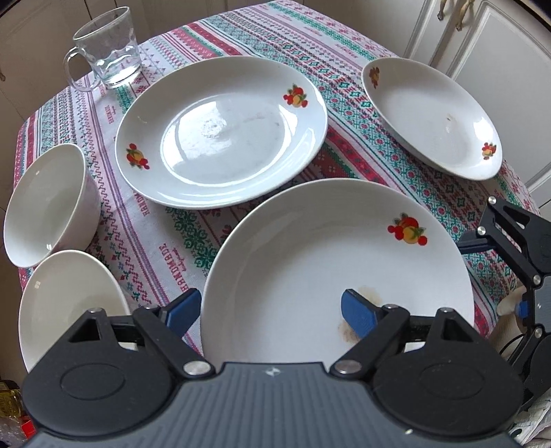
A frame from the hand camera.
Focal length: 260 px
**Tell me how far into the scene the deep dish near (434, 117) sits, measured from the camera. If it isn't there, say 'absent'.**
23.9 cm.

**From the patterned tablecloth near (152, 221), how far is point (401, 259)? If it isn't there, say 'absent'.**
Close to 19.9 cm.

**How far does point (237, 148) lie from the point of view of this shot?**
Looks like 21.8 cm.

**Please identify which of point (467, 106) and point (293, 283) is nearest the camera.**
It looks like point (293, 283) is nearer.

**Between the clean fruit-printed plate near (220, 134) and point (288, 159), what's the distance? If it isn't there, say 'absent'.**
I get 7.5 cm.

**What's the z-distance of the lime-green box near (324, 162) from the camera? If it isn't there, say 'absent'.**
absent

